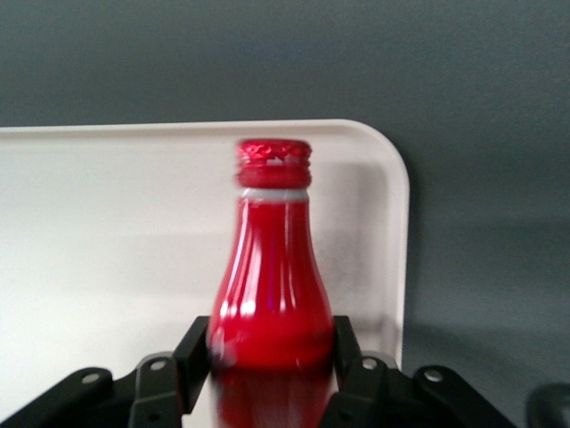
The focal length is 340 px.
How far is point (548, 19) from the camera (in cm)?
16.8
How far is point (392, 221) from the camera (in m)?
0.180
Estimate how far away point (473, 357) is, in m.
0.174
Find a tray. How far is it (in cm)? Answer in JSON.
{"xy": [118, 218], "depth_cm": 21.4}
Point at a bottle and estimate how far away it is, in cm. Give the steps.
Position in the image: (272, 318)
Opposite edges: (270, 139), (270, 369)
Size in the image = 369 - 139 = 230 px
Physical size: about 8.0 cm
Distance from the camera = focal length * physical size / size in the image = 340 * 8.0 / 230 = 11.8 cm
